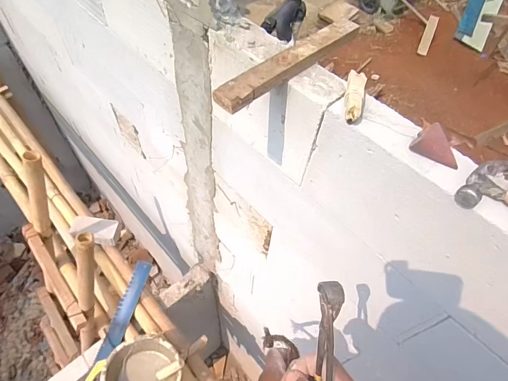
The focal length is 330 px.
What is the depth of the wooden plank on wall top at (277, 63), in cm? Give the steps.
Edges: (218, 104), (353, 22)
Actual span ≈ 24.4 cm
Span in pixels = √((353 - 218)² + (104 - 22)²) = 158 px
Distance from the camera = focal length × actual span / span in pixels = 330 × 24.4 / 158 = 51.0 cm
